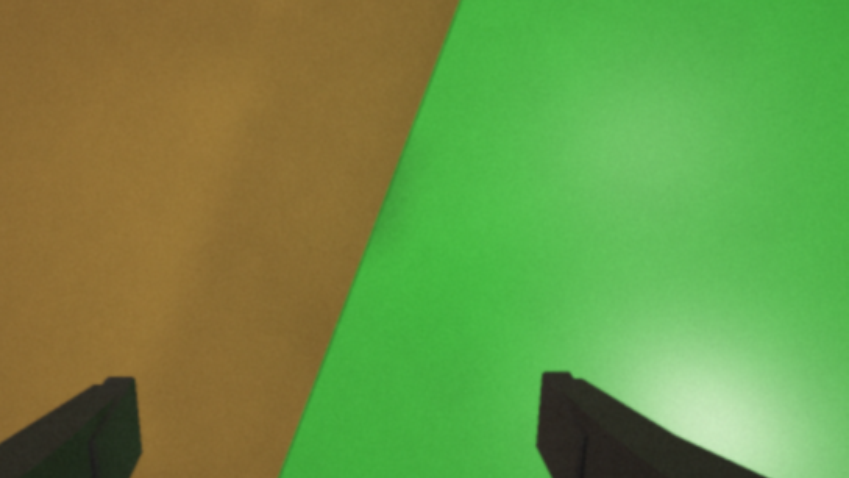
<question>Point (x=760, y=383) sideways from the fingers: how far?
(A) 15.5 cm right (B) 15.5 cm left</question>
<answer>A</answer>
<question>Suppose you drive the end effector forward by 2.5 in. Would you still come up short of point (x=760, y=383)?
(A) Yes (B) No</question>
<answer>A</answer>
